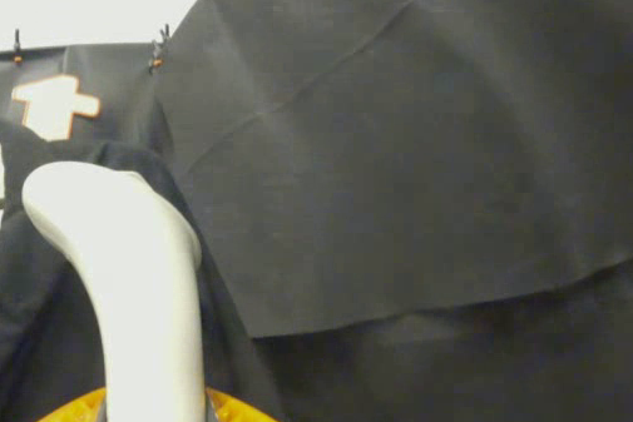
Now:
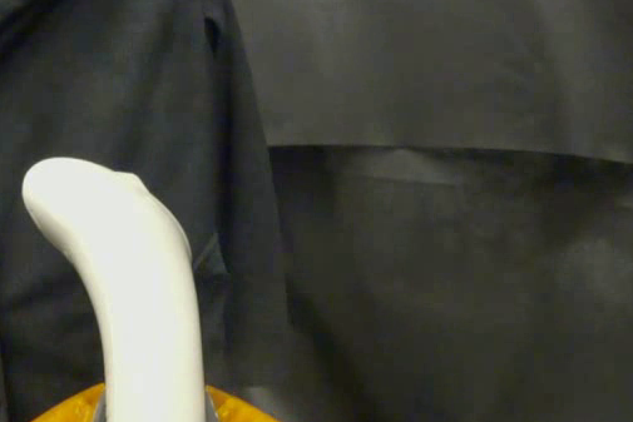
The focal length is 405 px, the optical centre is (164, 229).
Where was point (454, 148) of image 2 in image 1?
[458, 305]
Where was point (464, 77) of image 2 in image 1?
[453, 232]
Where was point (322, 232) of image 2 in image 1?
[355, 397]
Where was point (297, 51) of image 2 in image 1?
[287, 232]
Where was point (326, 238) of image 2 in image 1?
[360, 401]
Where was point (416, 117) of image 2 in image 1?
[416, 283]
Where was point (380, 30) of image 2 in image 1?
[360, 198]
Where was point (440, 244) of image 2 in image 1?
[463, 390]
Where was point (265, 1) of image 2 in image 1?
[241, 178]
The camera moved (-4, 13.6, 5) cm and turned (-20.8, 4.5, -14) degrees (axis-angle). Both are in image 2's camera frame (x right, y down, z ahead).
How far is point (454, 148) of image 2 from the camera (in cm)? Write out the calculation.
Match in image 1: (458, 305)
Lens distortion: too large to triangulate
Depth by eye ≈ 35.2 cm
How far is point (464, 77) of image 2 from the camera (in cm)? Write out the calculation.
Match in image 1: (453, 232)
Lens distortion: too large to triangulate
Depth by eye ≈ 31.5 cm
